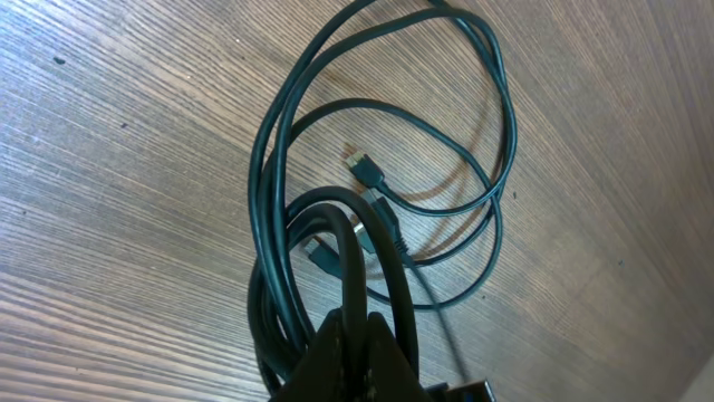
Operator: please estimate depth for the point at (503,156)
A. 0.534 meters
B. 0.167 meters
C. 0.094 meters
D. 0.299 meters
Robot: D
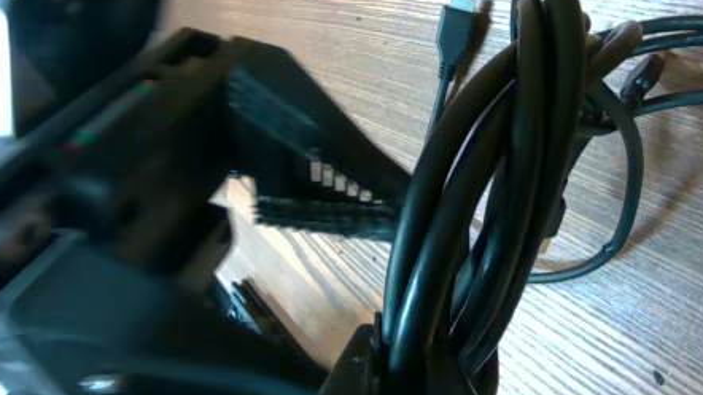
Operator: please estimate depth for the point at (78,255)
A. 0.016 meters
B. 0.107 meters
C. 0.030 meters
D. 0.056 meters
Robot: B
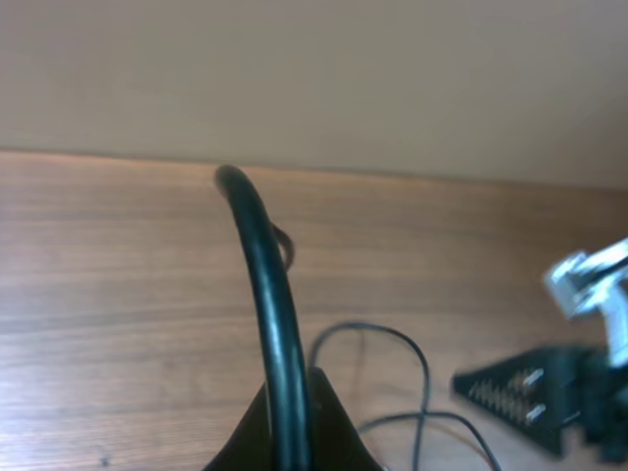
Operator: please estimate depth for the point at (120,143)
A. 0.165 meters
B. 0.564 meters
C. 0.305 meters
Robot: B
